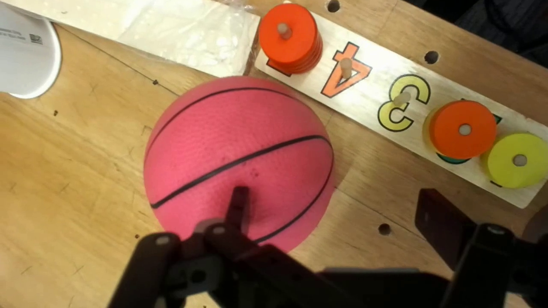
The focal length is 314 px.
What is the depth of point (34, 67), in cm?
28.4
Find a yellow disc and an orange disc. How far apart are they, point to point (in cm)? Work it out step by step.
Yellow disc: at (514, 175), depth ≈ 20.4 cm
Orange disc: at (454, 141), depth ≈ 20.0 cm
Gap across the image ≈ 4.6 cm
Depth gap = 20.4 − 20.0 = 0.4 cm
Distance = √(gap across the image² + depth gap²) = √(4.6² + 0.4²) = 4.6 cm
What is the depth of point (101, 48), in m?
0.286
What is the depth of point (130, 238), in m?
0.300
